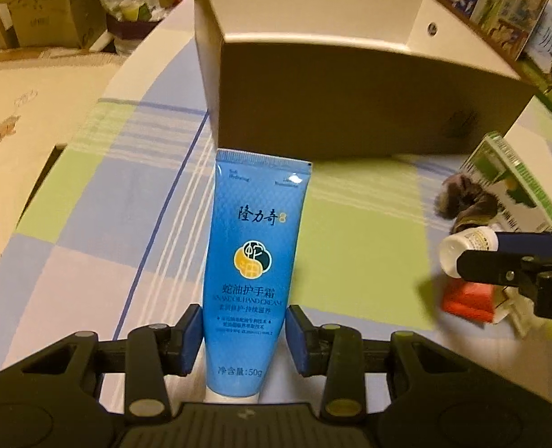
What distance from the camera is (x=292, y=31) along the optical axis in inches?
16.57

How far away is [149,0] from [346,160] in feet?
3.13

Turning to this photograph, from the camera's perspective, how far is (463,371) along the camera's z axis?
6.9 centimetres

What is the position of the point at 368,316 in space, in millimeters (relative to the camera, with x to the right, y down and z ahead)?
(67, 65, 227)

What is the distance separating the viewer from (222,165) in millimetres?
141

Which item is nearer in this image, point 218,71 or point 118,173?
point 218,71

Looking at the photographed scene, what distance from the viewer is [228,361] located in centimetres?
13.8

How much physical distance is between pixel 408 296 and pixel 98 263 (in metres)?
0.23

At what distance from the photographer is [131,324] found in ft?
0.65

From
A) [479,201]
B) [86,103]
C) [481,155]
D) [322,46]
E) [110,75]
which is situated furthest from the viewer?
[110,75]

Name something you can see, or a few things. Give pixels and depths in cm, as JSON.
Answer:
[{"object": "brown box", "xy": [353, 98], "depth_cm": 24.2}, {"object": "blue hand cream tube", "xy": [254, 260], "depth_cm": 14.1}, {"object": "bottle", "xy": [476, 240], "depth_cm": 18.6}]

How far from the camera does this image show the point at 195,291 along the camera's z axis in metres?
0.22

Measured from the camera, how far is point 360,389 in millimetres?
68

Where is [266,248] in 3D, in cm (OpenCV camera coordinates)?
(-0.4, 1.0, 14.2)

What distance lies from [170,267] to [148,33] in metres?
0.97

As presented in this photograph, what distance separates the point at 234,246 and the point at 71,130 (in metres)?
0.71

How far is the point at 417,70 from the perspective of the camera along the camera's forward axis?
0.741ft

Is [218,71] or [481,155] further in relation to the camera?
[481,155]
